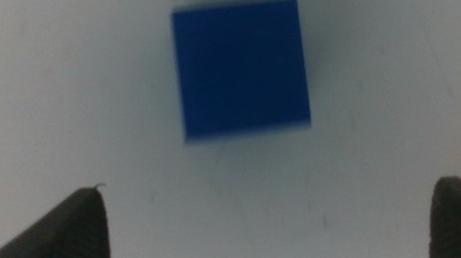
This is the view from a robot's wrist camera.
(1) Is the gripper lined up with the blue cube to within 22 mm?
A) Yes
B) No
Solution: A
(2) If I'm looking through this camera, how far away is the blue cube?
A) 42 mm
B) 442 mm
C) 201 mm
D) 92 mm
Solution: C
